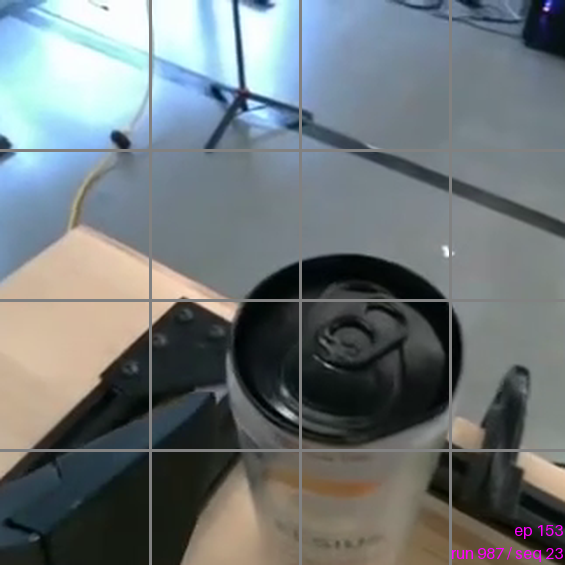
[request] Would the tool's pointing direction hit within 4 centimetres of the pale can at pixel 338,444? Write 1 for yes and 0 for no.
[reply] 1
